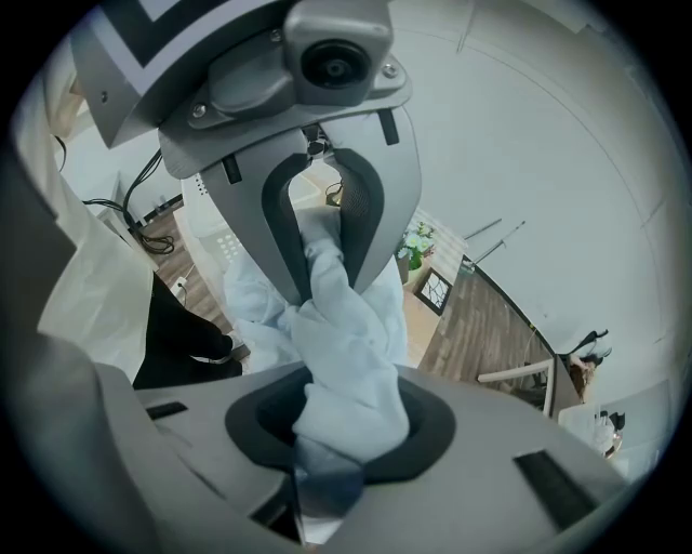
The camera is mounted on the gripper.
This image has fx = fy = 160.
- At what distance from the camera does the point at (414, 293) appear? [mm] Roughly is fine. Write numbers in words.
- Four hundred eighty-five millimetres.
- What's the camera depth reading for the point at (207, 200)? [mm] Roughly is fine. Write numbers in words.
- Three hundred ninety-six millimetres.
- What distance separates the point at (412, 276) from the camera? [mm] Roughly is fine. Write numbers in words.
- Four hundred sixty-three millimetres.
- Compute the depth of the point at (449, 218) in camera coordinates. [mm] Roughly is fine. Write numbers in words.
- One thousand six hundred twenty-nine millimetres.
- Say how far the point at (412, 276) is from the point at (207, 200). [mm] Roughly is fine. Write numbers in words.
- Six hundred seventy-three millimetres.
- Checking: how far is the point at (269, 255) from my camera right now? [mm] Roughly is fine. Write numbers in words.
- One hundred one millimetres.
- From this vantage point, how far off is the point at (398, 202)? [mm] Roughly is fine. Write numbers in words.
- Ninety-six millimetres.
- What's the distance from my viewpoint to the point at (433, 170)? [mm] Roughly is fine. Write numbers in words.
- One thousand four hundred twenty-six millimetres.
